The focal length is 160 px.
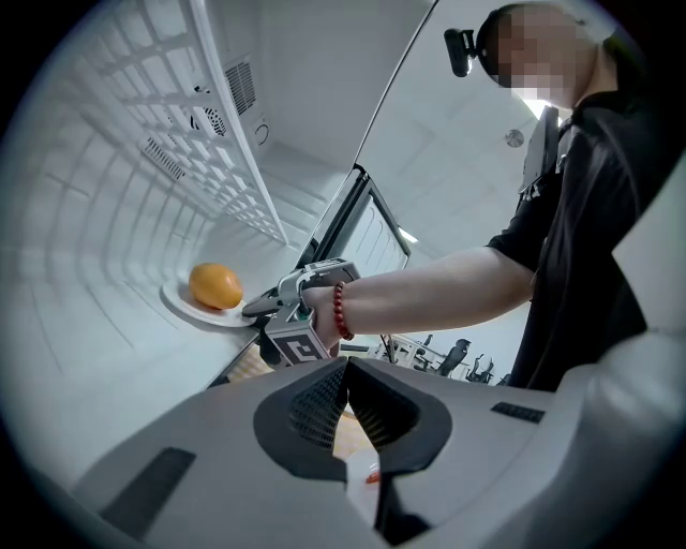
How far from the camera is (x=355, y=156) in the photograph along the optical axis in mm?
306

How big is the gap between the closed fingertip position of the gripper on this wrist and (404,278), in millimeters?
97

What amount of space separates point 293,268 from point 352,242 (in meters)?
0.16

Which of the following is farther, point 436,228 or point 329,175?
point 436,228

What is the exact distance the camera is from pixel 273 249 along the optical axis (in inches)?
12.19

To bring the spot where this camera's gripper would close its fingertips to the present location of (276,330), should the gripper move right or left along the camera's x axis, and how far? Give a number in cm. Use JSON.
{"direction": "left", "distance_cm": 7.1}

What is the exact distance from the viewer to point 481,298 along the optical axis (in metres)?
0.14

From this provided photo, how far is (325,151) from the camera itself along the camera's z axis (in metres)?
0.31

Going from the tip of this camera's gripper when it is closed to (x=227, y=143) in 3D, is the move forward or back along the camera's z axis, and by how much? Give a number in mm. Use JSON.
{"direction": "back", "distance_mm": 39}

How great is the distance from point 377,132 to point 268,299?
10.750 feet

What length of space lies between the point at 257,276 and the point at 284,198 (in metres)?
0.17

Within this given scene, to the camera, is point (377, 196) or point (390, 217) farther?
point (390, 217)

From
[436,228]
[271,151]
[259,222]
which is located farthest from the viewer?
[436,228]

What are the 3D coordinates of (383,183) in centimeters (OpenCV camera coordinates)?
(84.5, -208.5, 331.2)

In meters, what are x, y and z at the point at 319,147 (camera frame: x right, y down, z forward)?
(-0.057, -0.287, 0.303)

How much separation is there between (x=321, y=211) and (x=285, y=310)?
0.811 feet

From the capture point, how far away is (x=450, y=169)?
2.28 metres

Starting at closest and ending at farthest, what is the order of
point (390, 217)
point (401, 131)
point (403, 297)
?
1. point (403, 297)
2. point (390, 217)
3. point (401, 131)

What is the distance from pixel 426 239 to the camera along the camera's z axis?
177.68 inches

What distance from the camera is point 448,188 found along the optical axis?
264.5 cm

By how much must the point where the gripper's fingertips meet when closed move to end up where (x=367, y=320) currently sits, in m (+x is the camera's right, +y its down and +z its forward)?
(0.014, -0.008, 0.054)

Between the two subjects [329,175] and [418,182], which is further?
[418,182]

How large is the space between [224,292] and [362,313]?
0.608 feet

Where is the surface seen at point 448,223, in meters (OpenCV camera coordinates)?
(2.532, -1.298, 3.493)

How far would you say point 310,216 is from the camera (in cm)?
33.2

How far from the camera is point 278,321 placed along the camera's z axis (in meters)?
0.15

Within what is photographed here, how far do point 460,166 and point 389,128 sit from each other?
137.1 cm
